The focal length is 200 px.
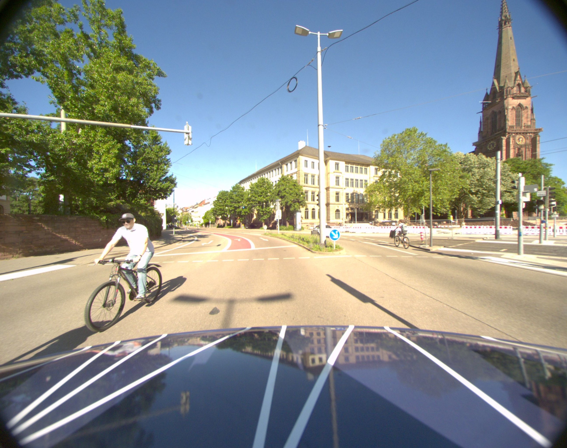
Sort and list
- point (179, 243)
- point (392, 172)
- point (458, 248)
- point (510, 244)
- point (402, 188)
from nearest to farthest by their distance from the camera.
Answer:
point (458, 248) → point (510, 244) → point (179, 243) → point (402, 188) → point (392, 172)

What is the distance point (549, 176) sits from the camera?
51633 millimetres

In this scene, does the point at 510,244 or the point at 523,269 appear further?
the point at 510,244

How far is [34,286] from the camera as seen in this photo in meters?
6.36

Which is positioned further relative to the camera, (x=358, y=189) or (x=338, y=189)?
(x=358, y=189)

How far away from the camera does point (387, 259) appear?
8897mm

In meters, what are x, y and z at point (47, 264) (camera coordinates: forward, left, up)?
(9.75, 11.61, -1.87)

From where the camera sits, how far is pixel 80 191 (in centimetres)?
1316

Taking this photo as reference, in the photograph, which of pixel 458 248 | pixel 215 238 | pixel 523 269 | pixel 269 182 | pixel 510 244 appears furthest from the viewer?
pixel 269 182

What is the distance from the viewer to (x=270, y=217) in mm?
65668

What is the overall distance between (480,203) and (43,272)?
58190mm

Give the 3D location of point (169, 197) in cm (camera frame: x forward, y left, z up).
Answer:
(3001, 1736, 438)

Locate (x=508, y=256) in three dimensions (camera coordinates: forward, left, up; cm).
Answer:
(944, -1062, -143)

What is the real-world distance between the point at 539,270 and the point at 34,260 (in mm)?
22048

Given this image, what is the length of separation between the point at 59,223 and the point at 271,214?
172ft

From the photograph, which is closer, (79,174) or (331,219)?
(79,174)

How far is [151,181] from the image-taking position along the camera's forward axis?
26.7 meters

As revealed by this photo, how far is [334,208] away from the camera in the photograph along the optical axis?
54986 millimetres

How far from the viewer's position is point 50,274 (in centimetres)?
805

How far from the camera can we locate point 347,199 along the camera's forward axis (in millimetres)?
57794

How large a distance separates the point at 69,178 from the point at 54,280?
10.0m

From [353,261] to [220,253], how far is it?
7.92 m

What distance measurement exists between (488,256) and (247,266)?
36.8 ft
